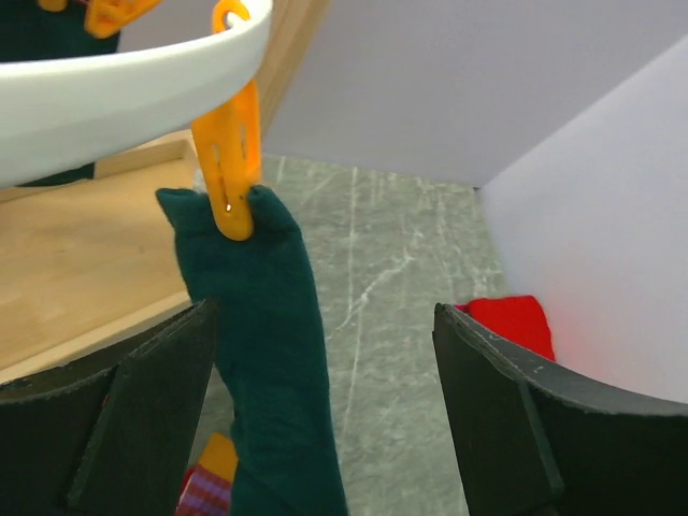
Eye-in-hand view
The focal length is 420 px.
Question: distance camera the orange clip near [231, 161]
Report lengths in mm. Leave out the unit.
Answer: 142

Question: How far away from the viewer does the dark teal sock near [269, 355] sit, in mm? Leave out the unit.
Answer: 178

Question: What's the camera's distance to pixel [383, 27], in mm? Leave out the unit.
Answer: 558

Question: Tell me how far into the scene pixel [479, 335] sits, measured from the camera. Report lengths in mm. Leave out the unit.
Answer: 108

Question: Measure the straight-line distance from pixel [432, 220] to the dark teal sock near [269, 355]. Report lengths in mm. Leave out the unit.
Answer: 748

